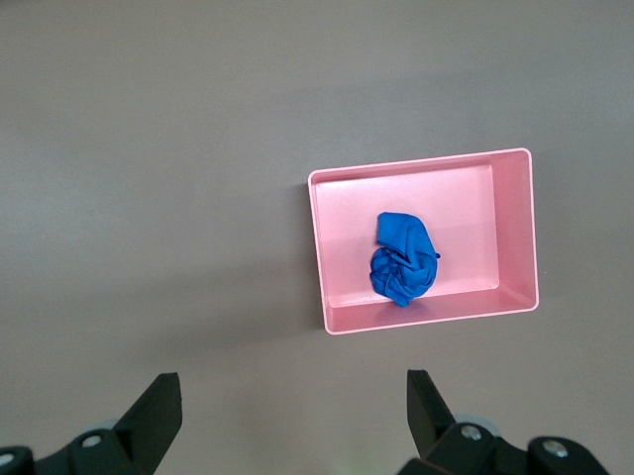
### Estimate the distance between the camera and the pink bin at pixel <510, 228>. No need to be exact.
61 cm

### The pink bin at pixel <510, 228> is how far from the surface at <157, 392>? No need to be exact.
61 cm

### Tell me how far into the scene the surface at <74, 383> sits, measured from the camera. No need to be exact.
66 cm

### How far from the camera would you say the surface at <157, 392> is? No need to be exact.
13 cm

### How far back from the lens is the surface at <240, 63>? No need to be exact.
61 cm

